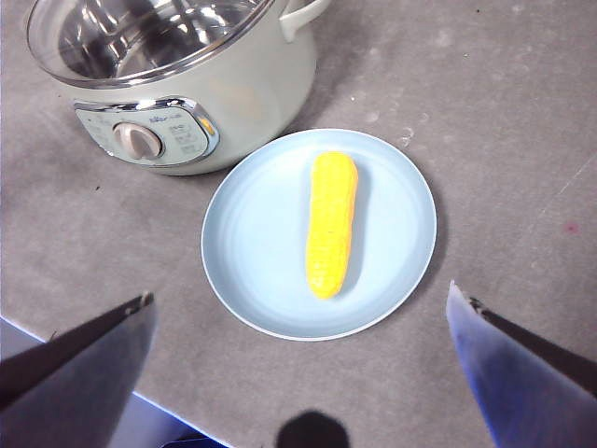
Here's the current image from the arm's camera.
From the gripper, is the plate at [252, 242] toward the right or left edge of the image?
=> left
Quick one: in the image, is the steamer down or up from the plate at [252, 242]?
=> up
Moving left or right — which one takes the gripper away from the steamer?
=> right
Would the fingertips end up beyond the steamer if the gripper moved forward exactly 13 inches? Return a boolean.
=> true
